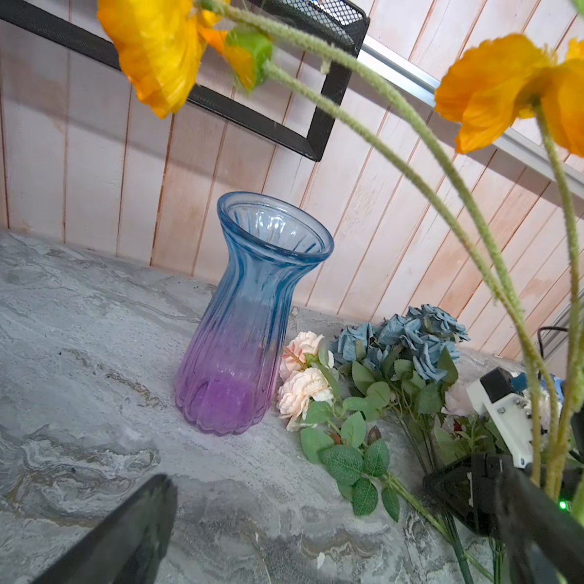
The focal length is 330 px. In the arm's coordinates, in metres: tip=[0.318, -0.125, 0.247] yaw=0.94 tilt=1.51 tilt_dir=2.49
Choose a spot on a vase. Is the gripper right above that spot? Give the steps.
Vase: pixel (228, 392)
Where the gripper would land: below the image
Error right in the image ≈ -0.038 m
Error up in the image ≈ 0.175 m
Image right, in the arm's axes = (cos(yaw), sin(yaw)) = (cos(0.94), sin(0.94)) = (0.590, 0.808)
Image up, in the arm's axes = (-sin(yaw), cos(yaw)) = (-0.808, 0.590)
Move = error right * image right + error up * image up = -0.038 * (0.590, 0.808) + 0.175 * (-0.808, 0.590) = (-0.164, 0.073) m
Target = tip + move = (0.318, -0.125) + (-0.164, 0.073) = (0.154, -0.052) m
Distance to move = sqrt((-0.164)^2 + 0.073^2) = 0.180 m
Lined up (within 0.02 m)? 0.180 >= 0.02, so no
